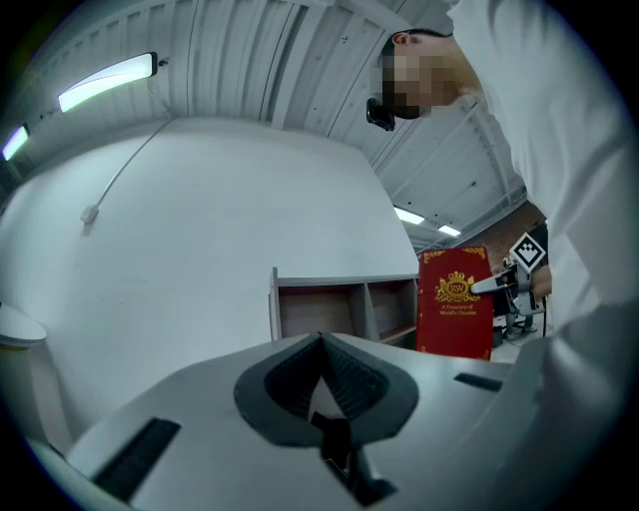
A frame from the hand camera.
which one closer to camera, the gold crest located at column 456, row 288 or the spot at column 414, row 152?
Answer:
gold crest located at column 456, row 288
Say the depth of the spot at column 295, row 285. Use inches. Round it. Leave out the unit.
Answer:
17
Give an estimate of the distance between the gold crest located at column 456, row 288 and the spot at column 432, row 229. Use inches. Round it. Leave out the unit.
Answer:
141
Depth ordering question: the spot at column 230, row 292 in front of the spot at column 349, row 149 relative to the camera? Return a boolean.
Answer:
true
